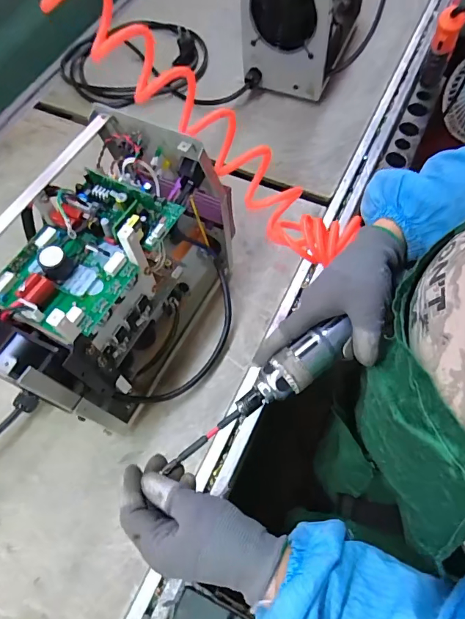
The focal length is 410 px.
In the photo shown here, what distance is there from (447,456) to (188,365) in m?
0.39

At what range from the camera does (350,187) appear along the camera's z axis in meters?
0.69

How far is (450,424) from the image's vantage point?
0.21 metres

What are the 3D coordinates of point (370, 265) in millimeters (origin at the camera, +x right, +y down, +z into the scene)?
(125, -37, 358)

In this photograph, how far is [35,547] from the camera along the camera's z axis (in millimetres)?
472

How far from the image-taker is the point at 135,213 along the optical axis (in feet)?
1.38

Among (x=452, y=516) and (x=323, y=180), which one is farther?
(x=323, y=180)

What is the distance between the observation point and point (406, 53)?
823 mm

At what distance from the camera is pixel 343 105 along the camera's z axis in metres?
0.76

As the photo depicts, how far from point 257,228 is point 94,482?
1.414 feet

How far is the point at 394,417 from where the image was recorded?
26.2 centimetres

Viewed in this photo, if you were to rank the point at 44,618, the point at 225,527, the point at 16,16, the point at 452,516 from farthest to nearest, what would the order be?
the point at 16,16 → the point at 44,618 → the point at 225,527 → the point at 452,516

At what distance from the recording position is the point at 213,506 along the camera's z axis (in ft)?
1.02

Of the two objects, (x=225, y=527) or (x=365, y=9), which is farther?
(x=365, y=9)

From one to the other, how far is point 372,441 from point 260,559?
0.417 ft

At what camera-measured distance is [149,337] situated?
0.55 metres

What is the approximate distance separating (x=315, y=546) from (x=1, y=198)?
0.70 metres

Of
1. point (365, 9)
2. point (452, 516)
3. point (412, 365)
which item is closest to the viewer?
point (452, 516)

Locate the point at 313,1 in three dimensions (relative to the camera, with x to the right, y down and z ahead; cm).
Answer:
(12.9, -47.0, 64.7)

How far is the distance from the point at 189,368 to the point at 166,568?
283 millimetres

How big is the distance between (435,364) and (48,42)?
1.25 m

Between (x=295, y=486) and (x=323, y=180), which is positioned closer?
(x=323, y=180)

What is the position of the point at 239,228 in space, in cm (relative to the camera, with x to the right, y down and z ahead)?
(1.5, -12.6, 66.4)
